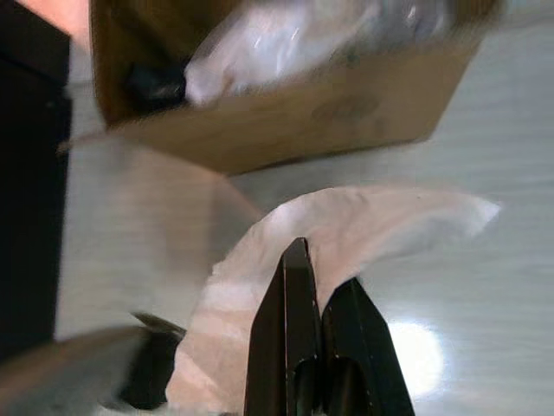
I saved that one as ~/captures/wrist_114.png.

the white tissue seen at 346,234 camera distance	9.6 cm
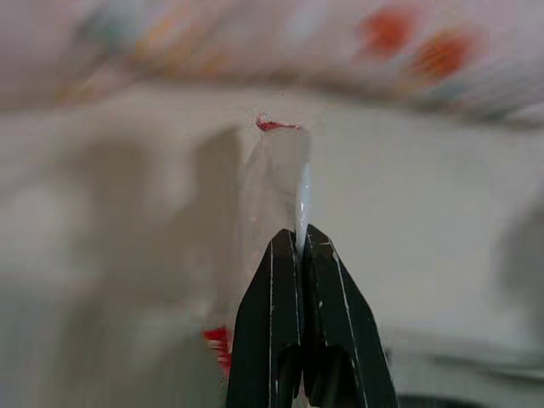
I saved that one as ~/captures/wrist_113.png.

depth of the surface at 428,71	24.1 cm
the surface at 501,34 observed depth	21.9 cm
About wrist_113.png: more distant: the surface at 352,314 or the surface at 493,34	the surface at 493,34
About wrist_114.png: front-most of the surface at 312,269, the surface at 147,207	the surface at 312,269
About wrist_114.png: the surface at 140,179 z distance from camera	82.7 cm
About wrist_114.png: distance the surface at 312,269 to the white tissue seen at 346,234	1.7 cm
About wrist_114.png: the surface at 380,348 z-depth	7.0 cm
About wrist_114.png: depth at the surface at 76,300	84.7 cm
